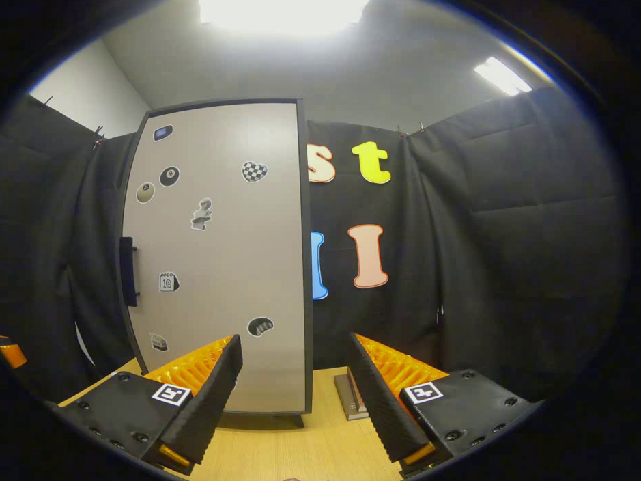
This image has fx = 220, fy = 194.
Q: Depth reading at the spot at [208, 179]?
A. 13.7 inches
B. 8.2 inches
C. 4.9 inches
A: A
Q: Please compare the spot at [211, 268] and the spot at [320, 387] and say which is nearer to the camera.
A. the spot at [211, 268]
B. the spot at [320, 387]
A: A
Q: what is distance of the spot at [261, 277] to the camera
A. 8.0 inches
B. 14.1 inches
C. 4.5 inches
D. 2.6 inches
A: B
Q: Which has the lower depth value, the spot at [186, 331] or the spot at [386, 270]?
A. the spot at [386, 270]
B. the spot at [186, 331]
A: B
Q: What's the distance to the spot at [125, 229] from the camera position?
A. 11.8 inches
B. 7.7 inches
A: A
